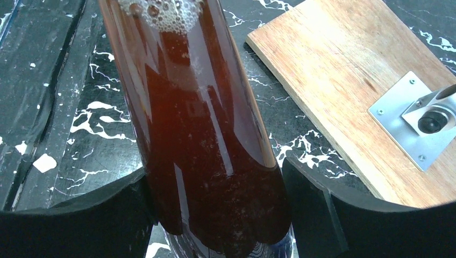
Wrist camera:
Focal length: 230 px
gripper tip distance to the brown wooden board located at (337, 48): 26.1 centimetres
